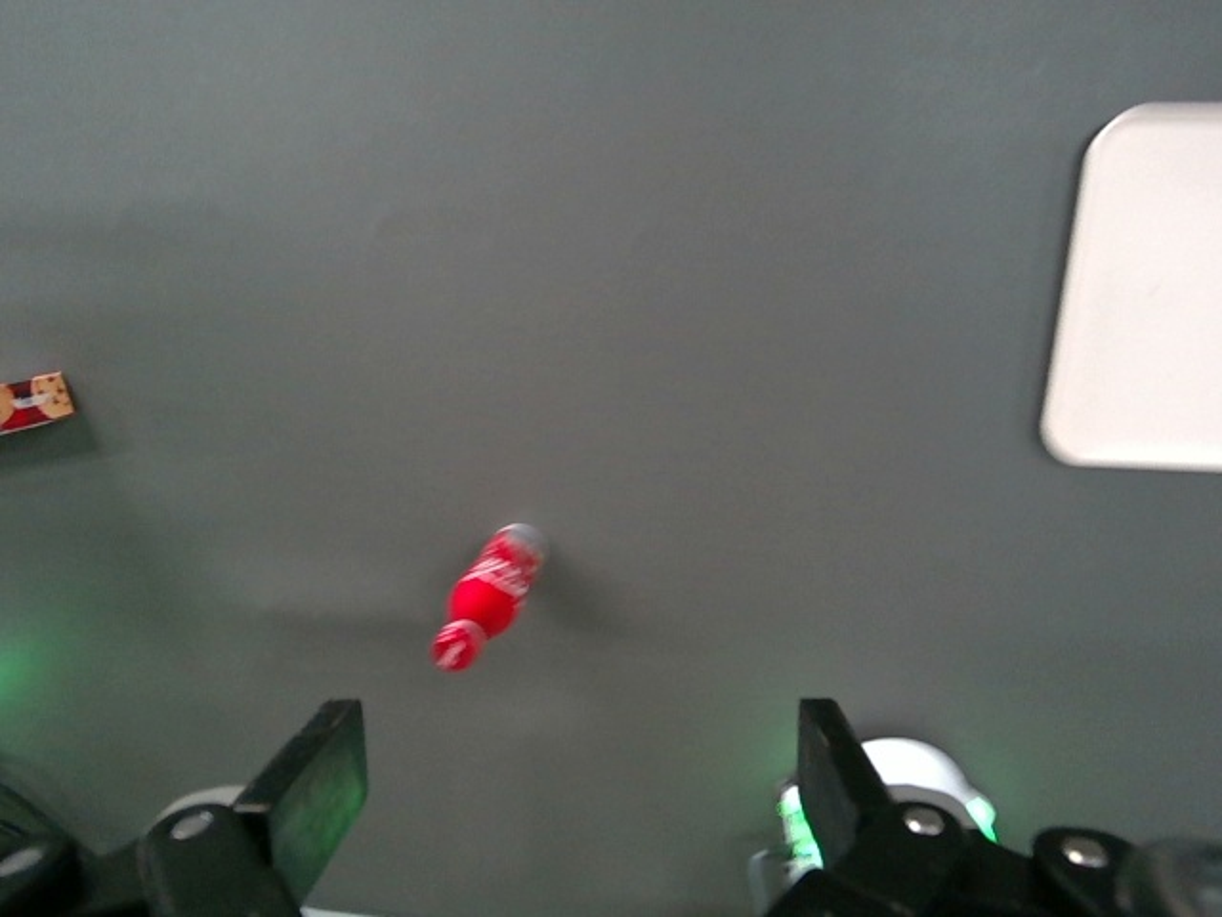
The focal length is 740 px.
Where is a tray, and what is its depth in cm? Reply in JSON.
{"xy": [1140, 287], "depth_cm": 53.3}
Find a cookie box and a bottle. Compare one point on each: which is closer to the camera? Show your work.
Cookie box: pixel (33, 402), depth ≈ 60.5 cm
Bottle: pixel (484, 595), depth ≈ 51.3 cm
Depths: 51.3 < 60.5
Closer to the camera: bottle
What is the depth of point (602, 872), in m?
0.708
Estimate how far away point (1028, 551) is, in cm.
59.1
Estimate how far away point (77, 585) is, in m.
0.677
